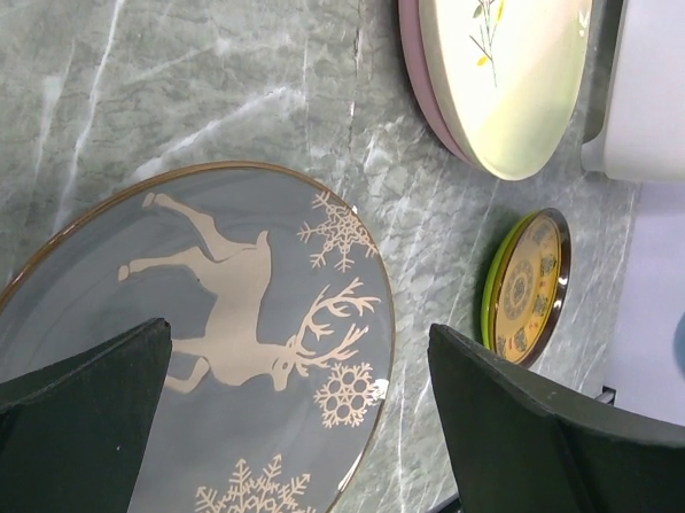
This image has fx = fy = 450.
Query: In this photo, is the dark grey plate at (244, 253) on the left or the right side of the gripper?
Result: left
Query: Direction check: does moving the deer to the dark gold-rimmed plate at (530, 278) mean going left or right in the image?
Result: right
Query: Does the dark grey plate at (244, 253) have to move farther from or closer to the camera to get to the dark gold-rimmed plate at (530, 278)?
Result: farther
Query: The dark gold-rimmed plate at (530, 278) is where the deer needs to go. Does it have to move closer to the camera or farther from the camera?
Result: farther
